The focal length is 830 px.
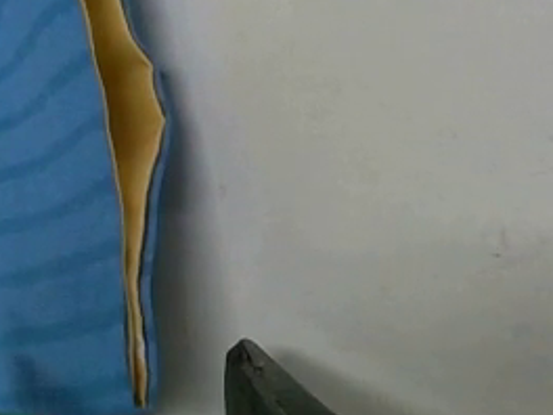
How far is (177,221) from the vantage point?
6.70 inches

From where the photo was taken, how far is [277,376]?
0.413 ft

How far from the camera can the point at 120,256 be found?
0.143 metres

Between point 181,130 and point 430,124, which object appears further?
point 181,130

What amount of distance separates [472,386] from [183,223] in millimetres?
64

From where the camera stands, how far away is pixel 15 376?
0.155 metres

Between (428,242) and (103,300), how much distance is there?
0.185ft

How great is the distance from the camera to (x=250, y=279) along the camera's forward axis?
162mm

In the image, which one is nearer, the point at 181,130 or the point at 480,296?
the point at 480,296

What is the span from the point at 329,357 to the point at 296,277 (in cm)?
1.6

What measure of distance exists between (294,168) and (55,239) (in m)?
0.046

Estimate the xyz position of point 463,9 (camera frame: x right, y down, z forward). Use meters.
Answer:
(0.029, -0.031, 0.138)

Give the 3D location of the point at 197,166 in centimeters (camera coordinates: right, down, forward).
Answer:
(-1.6, -0.8, 16.7)

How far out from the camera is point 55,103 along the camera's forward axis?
15.0 centimetres

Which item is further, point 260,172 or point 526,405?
point 260,172

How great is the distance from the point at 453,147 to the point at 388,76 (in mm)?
16

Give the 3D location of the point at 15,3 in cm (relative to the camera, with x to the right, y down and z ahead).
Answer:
(-5.0, -4.0, 15.7)

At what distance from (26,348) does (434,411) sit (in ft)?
0.247

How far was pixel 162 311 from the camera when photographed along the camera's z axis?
0.173m

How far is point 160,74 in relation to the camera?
0.170 m

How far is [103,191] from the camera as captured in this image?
0.144 m
